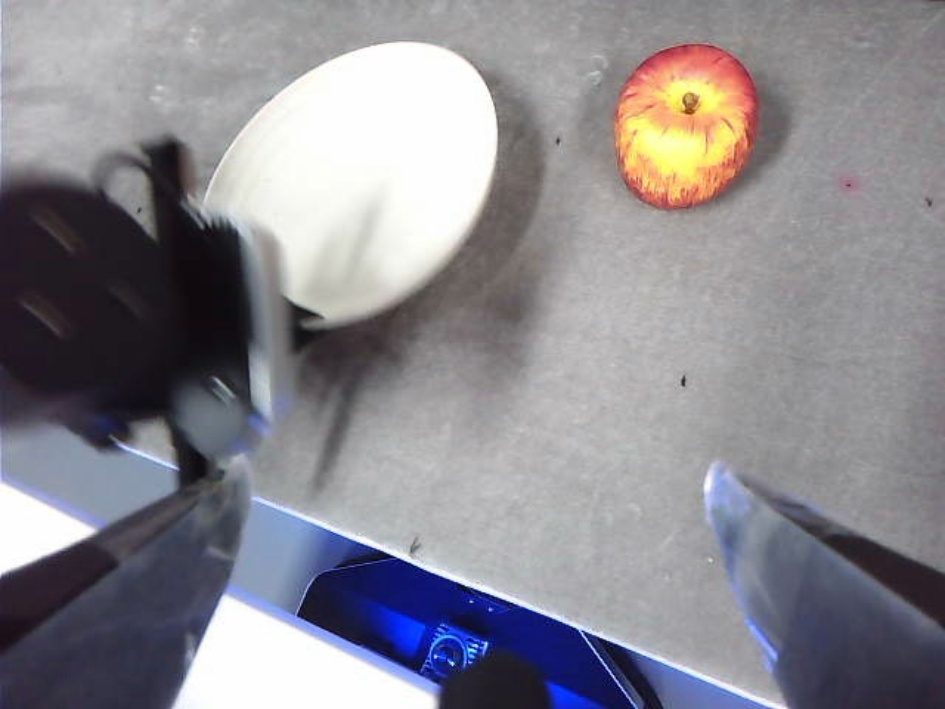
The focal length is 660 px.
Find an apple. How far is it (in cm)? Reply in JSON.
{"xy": [687, 124], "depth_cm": 30.8}
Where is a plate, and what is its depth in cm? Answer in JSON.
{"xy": [371, 169], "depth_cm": 43.0}
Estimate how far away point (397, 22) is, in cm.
46.4
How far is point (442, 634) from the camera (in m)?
0.909
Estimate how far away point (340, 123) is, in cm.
44.9
